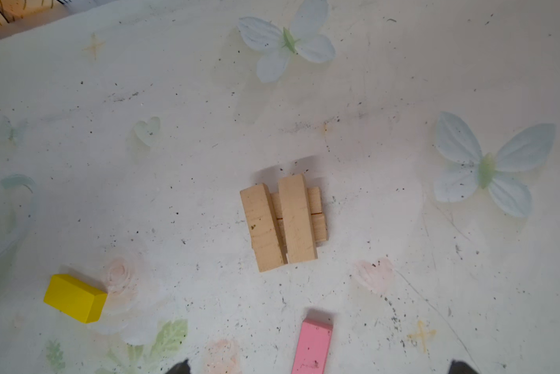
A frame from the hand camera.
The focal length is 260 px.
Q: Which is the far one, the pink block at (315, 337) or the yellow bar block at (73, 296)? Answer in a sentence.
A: Of the two, the pink block at (315, 337) and the yellow bar block at (73, 296), the farther is the yellow bar block.
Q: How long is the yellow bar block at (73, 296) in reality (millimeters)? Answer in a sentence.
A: A ruler laid along the yellow bar block at (73, 296) would read about 65 mm.
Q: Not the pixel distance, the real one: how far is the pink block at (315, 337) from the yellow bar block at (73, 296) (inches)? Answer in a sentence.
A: The Euclidean distance from the pink block at (315, 337) to the yellow bar block at (73, 296) measures 10.5 in.
